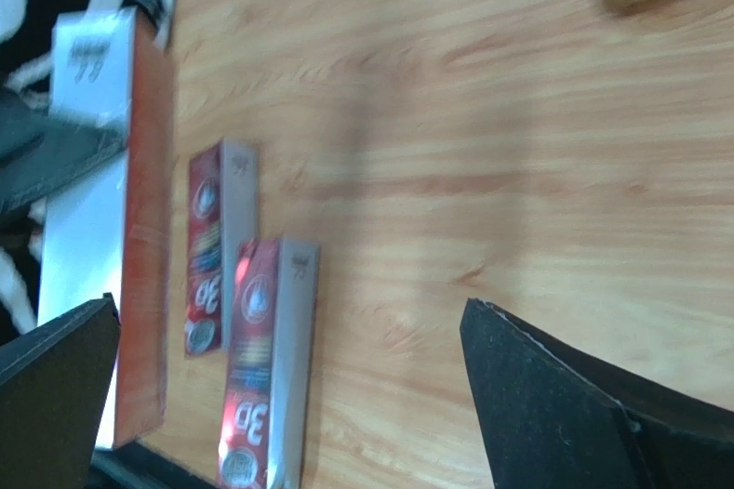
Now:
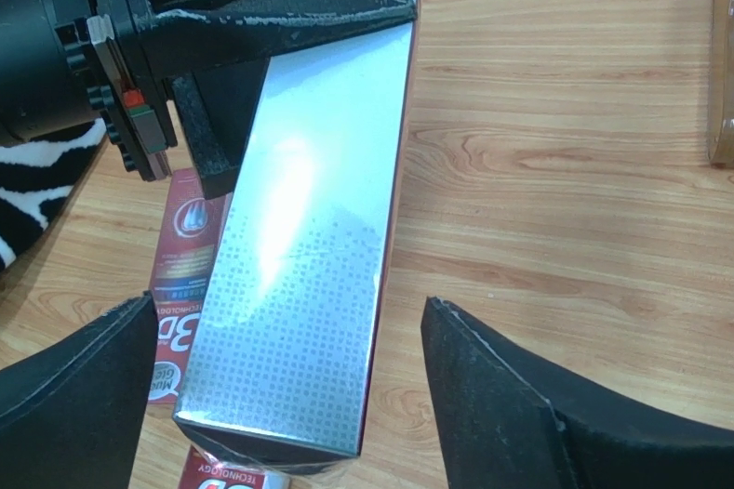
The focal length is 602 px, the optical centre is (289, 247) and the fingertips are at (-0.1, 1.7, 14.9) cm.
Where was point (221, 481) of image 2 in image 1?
[249, 403]
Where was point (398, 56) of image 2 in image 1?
[116, 178]
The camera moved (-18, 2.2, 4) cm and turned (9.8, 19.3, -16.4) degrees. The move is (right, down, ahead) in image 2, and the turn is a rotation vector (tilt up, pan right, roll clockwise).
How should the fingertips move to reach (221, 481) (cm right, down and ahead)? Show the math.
In image 1: (249, 403)
Lens distortion: small
Corrected for the turn = (249, 403) rotated by (-9.8, -19.3, 16.4) degrees = (-44, 488)
Parallax in x = -44 - 221 = -265 px
Pixels from centre = -44 - 289 = -333 px
Depth = (focal length · move right - pixels from centre · move ahead) / parallax = (602 · (-18) - (-333) · 4) / (-265) = (-10836 - (-1332)) / (-265) = -9504 / (-265) = 35.9 cm
Right of the camera = (x - centre x) · depth / focal length = (221 - 289) · 35.9 / 602 = -4.1 cm
Down from the camera = (y - centre y) · depth / focal length = (481 - 247) · 35.9 / 602 = 14.0 cm
From the fingertips = (right, down, depth) - fingertips = (-4.1, 14.0, 35.9) - (-0.1, 1.7, 14.9) = (-4.0, 12.3, 21.0) cm
Between the fingers? no
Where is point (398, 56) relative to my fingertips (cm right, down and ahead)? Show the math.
In image 1: (116, 178)
Lens distortion: small
Corrected for the turn = (116, 178) rotated by (-9.8, -19.3, 16.4) degrees = (-113, 193)
Parallax in x = -113 - 398 = -511 px
Pixels from centre = -113 - 289 = -402 px
Depth = (focal length · move right - pixels from centre · move ahead) / parallax = (602 · (-18) - (-402) · 4) / (-511) = (-10836 - (-1608)) / (-511) = -9228 / (-511) = 18.1 cm
Right of the camera = (x - centre x) · depth / focal length = (398 - 289) · 18.1 / 602 = 3.3 cm
Down from the camera = (y - centre y) · depth / focal length = (56 - 247) · 18.1 / 602 = -5.7 cm
From the fingertips = (right, down, depth) - fingertips = (3.3, -5.7, 18.1) - (-0.1, 1.7, 14.9) = (3.4, -7.4, 3.2) cm
Between the fingers? no
